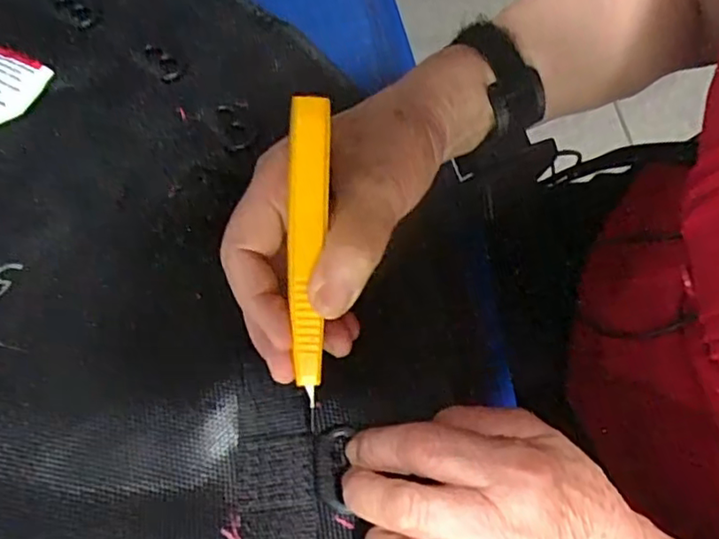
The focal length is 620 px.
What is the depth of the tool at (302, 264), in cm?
26.9
